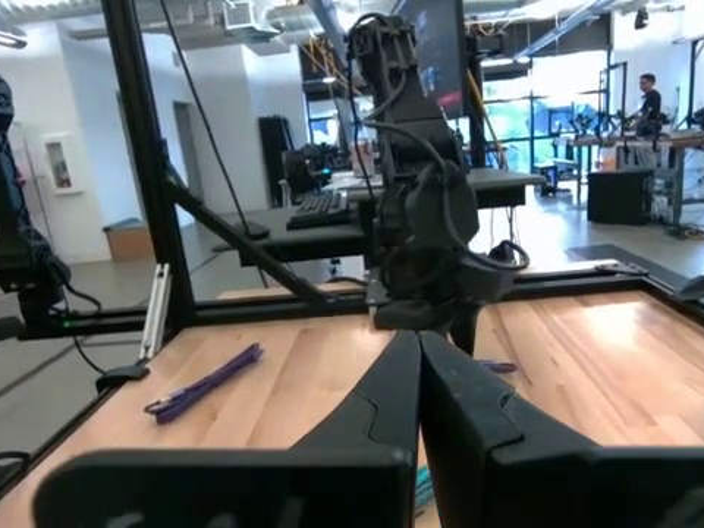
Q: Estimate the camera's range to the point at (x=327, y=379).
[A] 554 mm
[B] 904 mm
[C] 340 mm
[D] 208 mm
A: A
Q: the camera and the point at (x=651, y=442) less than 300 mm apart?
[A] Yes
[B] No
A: B
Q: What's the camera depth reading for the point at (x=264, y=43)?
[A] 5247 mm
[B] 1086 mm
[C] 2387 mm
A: A
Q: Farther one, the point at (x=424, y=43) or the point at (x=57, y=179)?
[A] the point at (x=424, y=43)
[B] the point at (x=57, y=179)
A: B
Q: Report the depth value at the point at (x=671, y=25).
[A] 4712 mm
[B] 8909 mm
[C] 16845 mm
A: A
